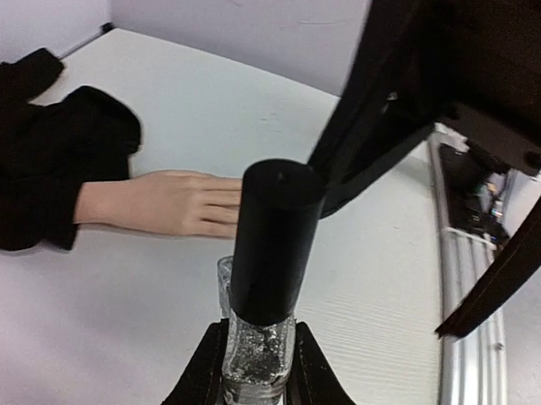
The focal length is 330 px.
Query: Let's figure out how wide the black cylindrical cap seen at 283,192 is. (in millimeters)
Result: about 14 millimeters
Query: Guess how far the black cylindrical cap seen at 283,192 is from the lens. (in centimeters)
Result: about 5.5 centimeters
